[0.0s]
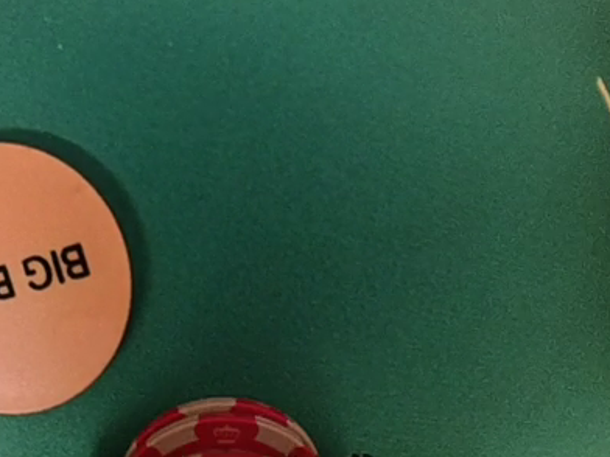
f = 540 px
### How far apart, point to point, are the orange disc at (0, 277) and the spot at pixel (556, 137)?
115mm

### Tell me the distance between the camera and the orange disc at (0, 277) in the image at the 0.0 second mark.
82mm

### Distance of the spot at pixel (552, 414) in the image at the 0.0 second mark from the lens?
114mm

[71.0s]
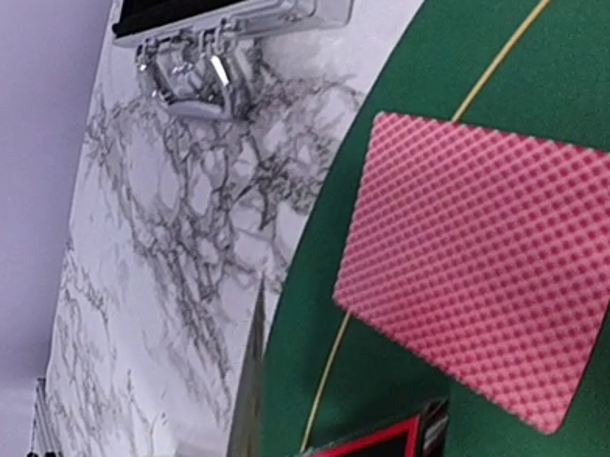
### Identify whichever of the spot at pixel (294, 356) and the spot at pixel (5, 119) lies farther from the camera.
the spot at pixel (5, 119)

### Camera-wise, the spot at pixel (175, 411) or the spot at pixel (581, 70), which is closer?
the spot at pixel (581, 70)

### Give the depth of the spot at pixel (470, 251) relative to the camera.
135mm

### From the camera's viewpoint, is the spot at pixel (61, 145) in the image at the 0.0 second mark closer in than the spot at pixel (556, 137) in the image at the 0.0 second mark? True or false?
true

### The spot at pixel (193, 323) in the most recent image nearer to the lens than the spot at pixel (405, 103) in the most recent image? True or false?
false

